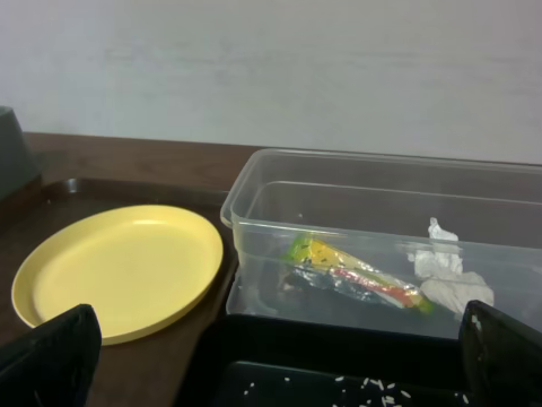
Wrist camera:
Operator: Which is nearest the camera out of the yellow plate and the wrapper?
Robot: the wrapper
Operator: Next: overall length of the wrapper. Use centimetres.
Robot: 10.4 cm
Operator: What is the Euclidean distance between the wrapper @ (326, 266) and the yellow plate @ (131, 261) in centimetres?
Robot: 20.2 cm
